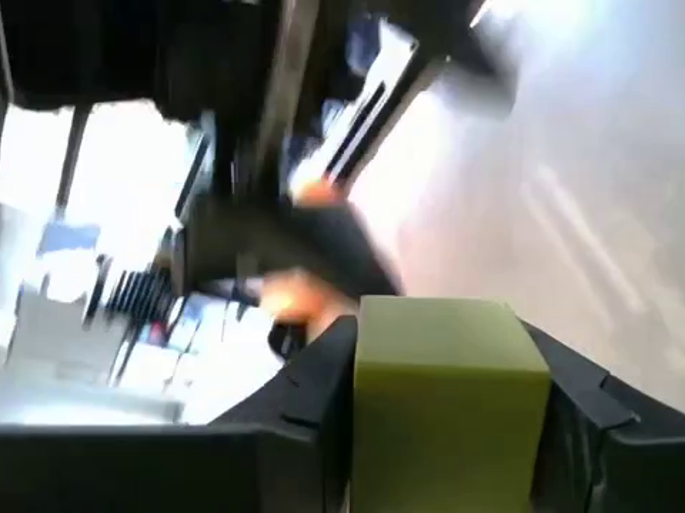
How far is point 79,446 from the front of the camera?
0.037 m

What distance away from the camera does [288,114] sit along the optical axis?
0.154 meters

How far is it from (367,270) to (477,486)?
2.73 inches

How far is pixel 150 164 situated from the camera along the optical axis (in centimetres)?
338.3

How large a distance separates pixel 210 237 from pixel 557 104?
28.7cm

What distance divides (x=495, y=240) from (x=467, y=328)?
27.9 centimetres

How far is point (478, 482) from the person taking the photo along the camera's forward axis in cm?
7.7

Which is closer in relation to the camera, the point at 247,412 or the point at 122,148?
the point at 247,412

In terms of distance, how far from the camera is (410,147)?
20.48 inches

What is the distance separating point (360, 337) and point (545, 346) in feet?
0.115

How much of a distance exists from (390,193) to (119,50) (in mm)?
409

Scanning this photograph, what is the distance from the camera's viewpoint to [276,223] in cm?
14.8

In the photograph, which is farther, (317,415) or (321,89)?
(321,89)

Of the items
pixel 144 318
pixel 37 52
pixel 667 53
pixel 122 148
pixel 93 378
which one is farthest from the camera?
pixel 93 378

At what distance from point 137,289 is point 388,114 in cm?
209.0

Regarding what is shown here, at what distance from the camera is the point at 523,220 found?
0.326 m

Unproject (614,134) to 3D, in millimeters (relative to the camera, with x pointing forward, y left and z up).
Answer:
(278, -170, 76)

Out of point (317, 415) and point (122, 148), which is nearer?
point (317, 415)

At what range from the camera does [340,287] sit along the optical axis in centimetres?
13.2

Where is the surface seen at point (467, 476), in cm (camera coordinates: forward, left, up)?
(7.6, -2.1, -3.7)

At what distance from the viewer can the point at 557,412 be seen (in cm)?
6.9

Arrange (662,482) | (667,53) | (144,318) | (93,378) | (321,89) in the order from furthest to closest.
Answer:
(93,378) → (144,318) → (667,53) → (321,89) → (662,482)

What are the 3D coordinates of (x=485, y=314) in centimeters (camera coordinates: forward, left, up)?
(8.9, -2.8, -1.1)
